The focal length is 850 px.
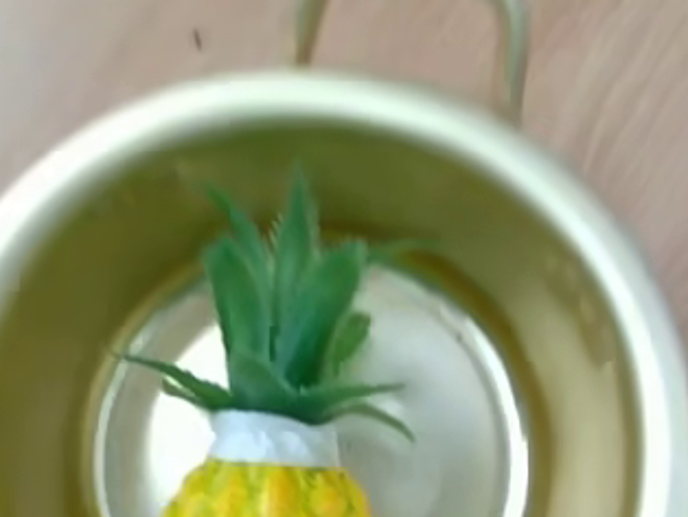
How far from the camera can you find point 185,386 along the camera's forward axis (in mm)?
223

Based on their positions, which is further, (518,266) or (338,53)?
(338,53)

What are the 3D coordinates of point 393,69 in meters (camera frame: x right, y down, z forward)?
(0.015, -0.059, 0.274)

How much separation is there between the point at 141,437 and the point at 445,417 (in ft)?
0.28

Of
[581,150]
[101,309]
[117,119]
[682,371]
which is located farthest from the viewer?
[581,150]

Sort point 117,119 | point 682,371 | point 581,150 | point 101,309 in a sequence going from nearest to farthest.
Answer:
point 682,371 → point 117,119 → point 101,309 → point 581,150

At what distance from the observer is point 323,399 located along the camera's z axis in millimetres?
194

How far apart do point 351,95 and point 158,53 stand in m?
0.11

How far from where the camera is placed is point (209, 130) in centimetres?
19.2

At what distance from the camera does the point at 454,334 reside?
0.800 ft

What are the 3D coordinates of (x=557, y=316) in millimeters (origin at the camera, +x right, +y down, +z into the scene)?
(50, 14, 203)

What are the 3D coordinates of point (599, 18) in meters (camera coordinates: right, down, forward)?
(0.080, -0.075, 0.278)

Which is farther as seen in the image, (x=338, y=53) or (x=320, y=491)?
(x=338, y=53)

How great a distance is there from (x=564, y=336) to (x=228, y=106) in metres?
0.09

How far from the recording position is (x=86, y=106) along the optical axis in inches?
10.74

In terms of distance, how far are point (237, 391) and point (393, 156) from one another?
64mm

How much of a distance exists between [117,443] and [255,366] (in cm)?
6.6

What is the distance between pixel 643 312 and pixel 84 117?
7.16 inches

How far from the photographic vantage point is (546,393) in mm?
218

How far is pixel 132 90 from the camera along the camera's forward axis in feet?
0.90

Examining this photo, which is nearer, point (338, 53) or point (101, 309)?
point (101, 309)

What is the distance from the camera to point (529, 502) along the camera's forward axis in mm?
226

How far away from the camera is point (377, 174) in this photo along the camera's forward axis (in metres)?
0.20
